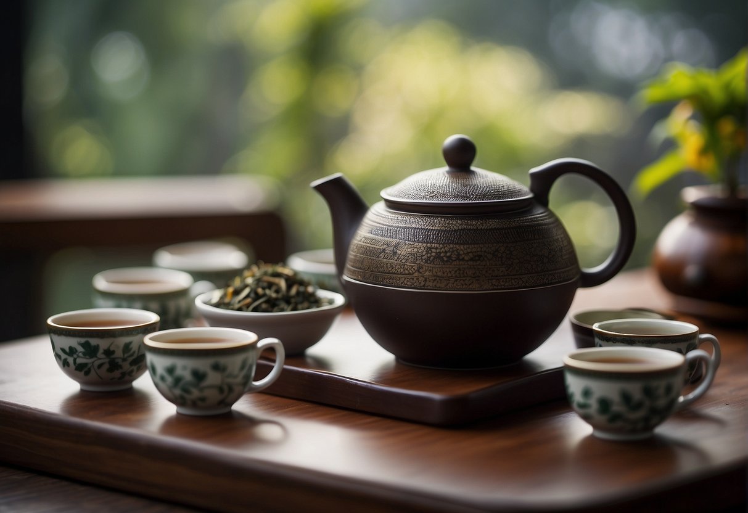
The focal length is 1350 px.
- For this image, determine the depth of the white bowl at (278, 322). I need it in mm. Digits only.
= 872
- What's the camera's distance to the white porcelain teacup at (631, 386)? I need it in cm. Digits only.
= 73.2
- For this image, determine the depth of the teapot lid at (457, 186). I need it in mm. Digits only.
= 832
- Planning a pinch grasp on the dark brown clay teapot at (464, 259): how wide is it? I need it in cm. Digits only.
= 18.1
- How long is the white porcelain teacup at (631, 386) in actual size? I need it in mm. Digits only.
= 81
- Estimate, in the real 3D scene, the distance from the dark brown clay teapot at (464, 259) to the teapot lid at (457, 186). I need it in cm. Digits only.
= 5.1
